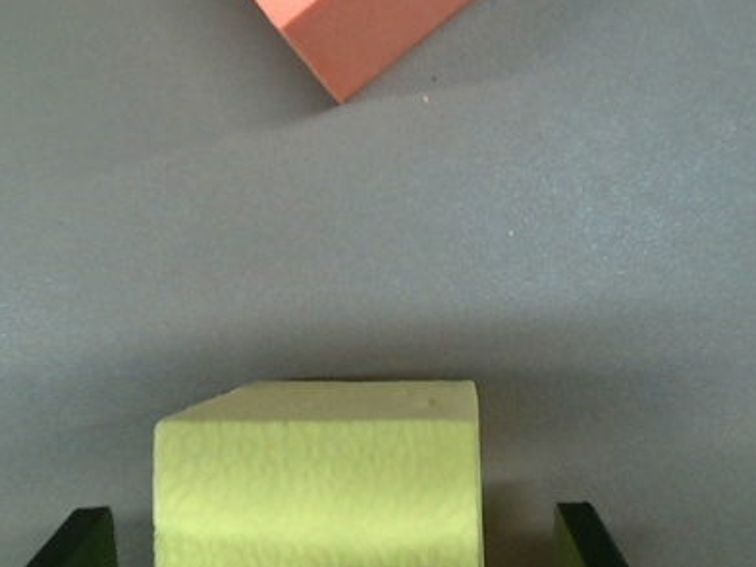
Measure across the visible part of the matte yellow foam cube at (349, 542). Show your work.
Physical size ~ 5.8 cm
Edges: (155, 542), (481, 542)
Size in pixels = 481 - 155 = 326 px
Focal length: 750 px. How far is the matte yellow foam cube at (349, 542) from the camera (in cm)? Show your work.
Depth = focal length * physical size / size in pixels = 750 * 5.8 / 326 = 13.3 cm
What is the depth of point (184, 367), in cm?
19.9
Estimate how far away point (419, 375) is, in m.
0.19
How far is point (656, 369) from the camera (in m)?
0.18
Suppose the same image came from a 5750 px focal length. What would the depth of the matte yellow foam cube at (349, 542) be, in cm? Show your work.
Depth = focal length * physical size / size in pixels = 5750 * 5.8 / 326 = 102.3 cm
